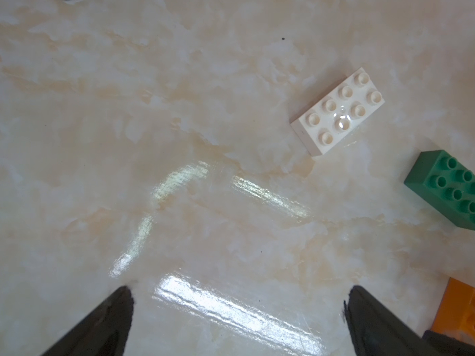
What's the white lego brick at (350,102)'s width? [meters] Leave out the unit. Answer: 0.031
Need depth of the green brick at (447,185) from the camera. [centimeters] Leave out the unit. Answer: 17.8
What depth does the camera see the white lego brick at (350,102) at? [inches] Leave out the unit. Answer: 6.7
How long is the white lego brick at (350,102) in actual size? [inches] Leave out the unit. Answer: 2.6
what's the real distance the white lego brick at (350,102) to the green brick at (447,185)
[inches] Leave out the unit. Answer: 3.9
